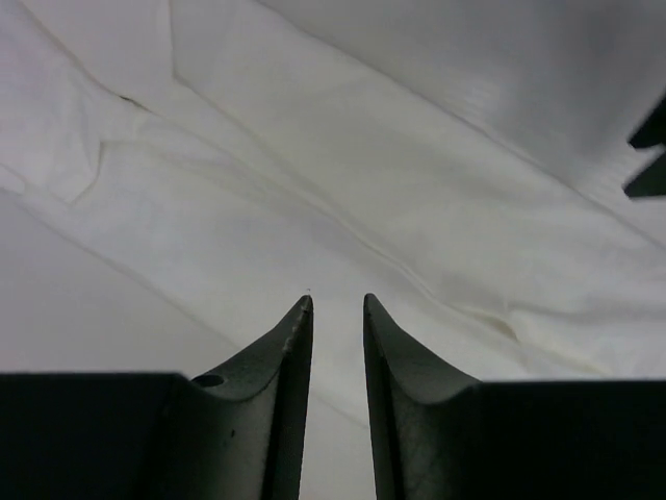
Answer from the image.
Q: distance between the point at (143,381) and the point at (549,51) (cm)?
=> I get 29.2 centimetres.
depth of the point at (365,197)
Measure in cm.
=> Approximately 27.7 centimetres.
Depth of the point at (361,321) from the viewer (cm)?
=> It's about 29.9 centimetres away.
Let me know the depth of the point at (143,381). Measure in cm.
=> 3.5 centimetres, roughly.
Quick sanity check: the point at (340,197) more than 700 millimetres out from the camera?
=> nope
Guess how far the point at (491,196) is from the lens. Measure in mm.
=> 270 millimetres or so.
